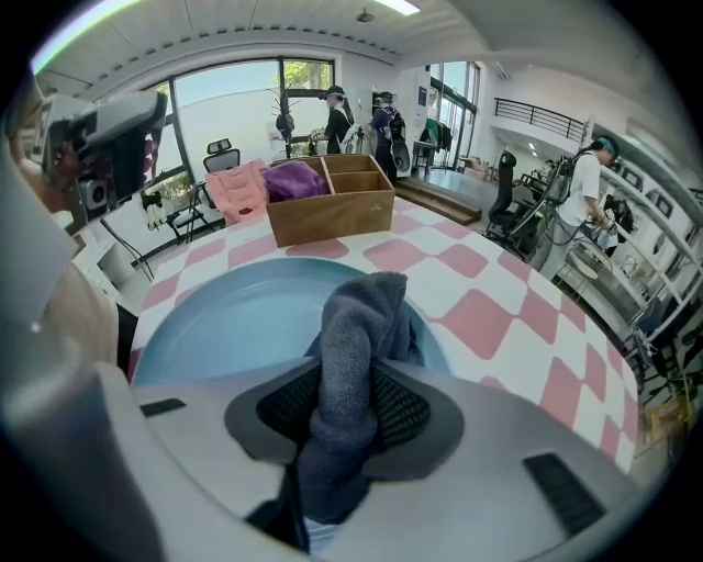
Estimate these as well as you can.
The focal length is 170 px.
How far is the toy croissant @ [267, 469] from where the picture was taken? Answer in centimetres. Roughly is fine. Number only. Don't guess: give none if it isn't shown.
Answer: none
What's the range from the camera to the box @ [330, 203]? Answer in centimetres. Roughly is fine. Number only. Don't guess: give none if it isn't shown.
Answer: 23
Work out how far pixel [425, 166] is from pixel [347, 274]. Answer in centimetres. Roughly is fine. Number only.
Answer: 450
Where along the depth axis is the cloth @ [358, 318], counting from the camera? Answer in centimetres. Roughly is fine. Number only. Don't guess: give none if it isn't shown.
Answer: 10
What distance is pixel [244, 278] from the camera at? Answer in centimetres. Roughly is fine. Number only.
Answer: 16
How far off is the plate @ [232, 318] from whoever took this picture? Answer in centimetres. Roughly is fine. Number only. Don't guess: give none if it isn't shown.
Answer: 15
